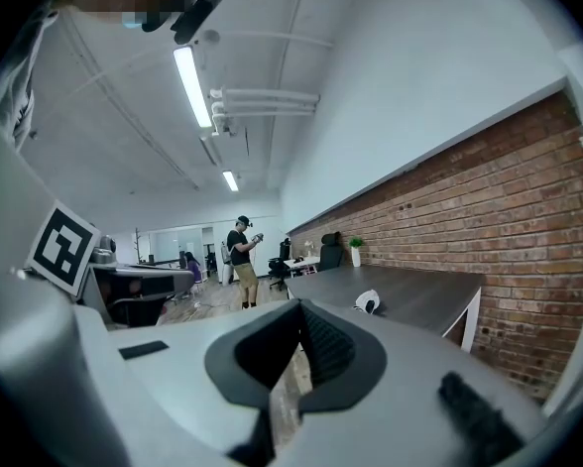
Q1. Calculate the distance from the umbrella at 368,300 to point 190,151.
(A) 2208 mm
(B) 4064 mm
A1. B

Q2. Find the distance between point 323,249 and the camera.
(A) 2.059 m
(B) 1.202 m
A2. A

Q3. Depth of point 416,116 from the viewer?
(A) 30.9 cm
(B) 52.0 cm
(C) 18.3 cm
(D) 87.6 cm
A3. B

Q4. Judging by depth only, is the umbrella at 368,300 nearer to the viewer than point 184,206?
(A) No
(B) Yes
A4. B

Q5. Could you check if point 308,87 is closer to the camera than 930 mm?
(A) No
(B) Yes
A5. A

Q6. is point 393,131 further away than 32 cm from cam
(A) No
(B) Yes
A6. B

